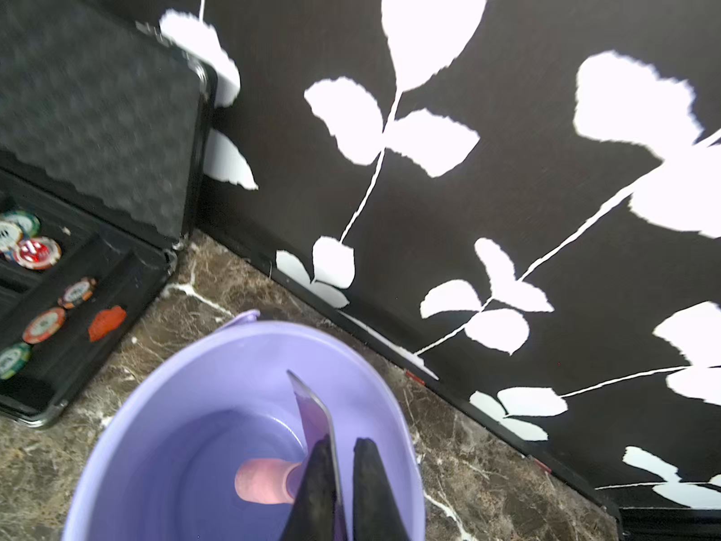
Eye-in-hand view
measured depth of the surface at x=574, y=39 ... 223 millimetres
Euclidean the surface at x=698, y=251–the surface at x=147, y=502 ... 491 millimetres
the surface at x=377, y=482 camera distance ... 73 millimetres
